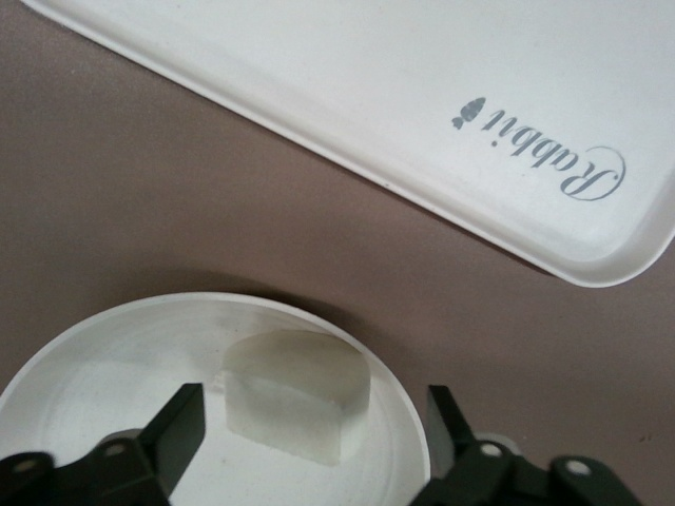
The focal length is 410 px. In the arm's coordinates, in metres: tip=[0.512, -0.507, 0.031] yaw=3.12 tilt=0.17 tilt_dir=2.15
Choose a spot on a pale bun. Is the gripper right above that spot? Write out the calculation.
Pale bun: pixel (299, 393)
Going straight down, the gripper lands at: (315, 412)
Error right in the image ≈ -0.005 m
Error up in the image ≈ 0.013 m
Image right, in the arm's axes = (cos(yaw), sin(yaw)) = (cos(3.12), sin(3.12)) = (-1.000, 0.022)
Image up, in the arm's axes = (-sin(yaw), cos(yaw)) = (-0.022, -1.000)
Move = error right * image right + error up * image up = -0.005 * (-1.000, 0.022) + 0.013 * (-0.022, -1.000) = (0.005, -0.013) m
New position = tip + move = (0.512, -0.507) + (0.005, -0.013) = (0.517, -0.520) m
Length of the move = sqrt(0.005^2 + (-0.013)^2) = 0.014 m
Lined up (within 0.02 m)? 0.014 < 0.02, so yes
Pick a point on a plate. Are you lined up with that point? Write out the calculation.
Plate: pixel (115, 400)
Going straight down, the gripper lands at: (315, 412)
Error right in the image ≈ -0.090 m
Error up in the image ≈ -0.006 m (as if seen from straight overhead; perspective puts the point's pixel above the landing spot)
Image right, in the arm's axes = (cos(yaw), sin(yaw)) = (cos(3.12), sin(3.12)) = (-1.000, 0.022)
Image up, in the arm's axes = (-sin(yaw), cos(yaw)) = (-0.022, -1.000)
Move = error right * image right + error up * image up = -0.090 * (-1.000, 0.022) + (-0.006) * (-0.022, -1.000) = (0.090, 0.004) m
New position = tip + move = (0.512, -0.507) + (0.090, 0.004) = (0.602, -0.503) m
Length of the move = sqrt(0.090^2 + 0.004^2) = 0.090 m
Lined up (within 0.02 m)? 0.090 >= 0.02, so no
